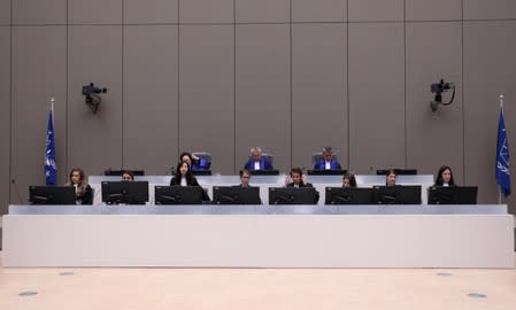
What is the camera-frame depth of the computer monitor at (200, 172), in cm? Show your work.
Edges: (191, 172), (211, 172)
Actual size parallel to the image plane ~ 32.5 cm
Apparent size = 211 - 191 = 20 px
Focal length ~ 560 px
Distance from the camera = focal length * actual size / apparent size = 560 * 32.5 / 20 = 910.0 cm
